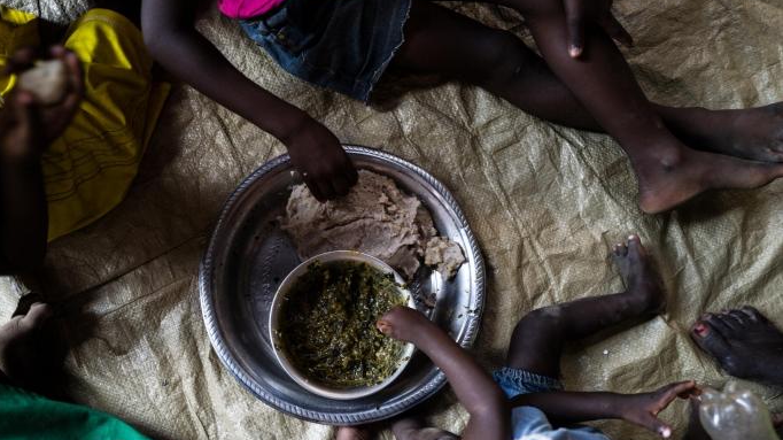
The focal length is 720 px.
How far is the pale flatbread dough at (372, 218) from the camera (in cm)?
131.9
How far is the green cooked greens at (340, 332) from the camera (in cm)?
127.1
